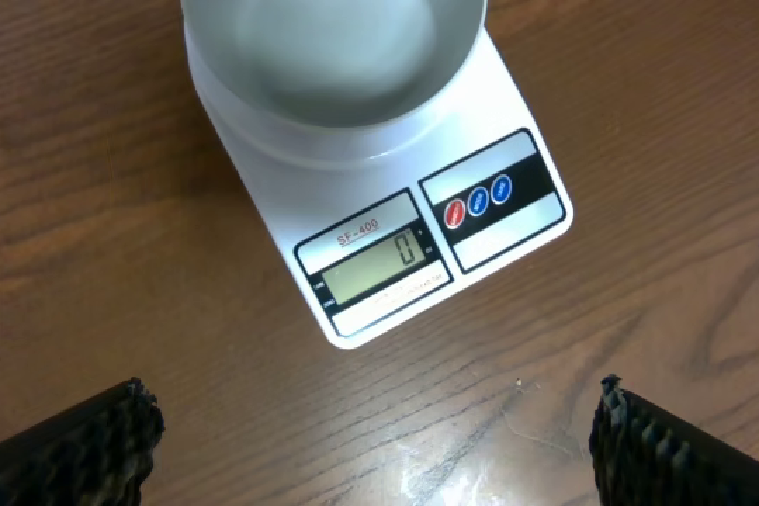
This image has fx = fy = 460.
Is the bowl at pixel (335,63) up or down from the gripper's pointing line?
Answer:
up
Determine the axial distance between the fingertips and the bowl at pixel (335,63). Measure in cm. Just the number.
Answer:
16.7
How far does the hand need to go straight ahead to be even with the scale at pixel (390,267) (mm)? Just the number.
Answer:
140
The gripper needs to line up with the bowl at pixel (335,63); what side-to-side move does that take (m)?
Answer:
left: 0.021
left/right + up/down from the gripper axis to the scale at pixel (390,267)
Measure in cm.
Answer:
right: 0.6; down: 3.9
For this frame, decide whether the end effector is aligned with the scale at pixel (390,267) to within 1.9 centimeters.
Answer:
No
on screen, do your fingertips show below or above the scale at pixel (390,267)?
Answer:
Below
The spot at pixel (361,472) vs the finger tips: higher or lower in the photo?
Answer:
Lower
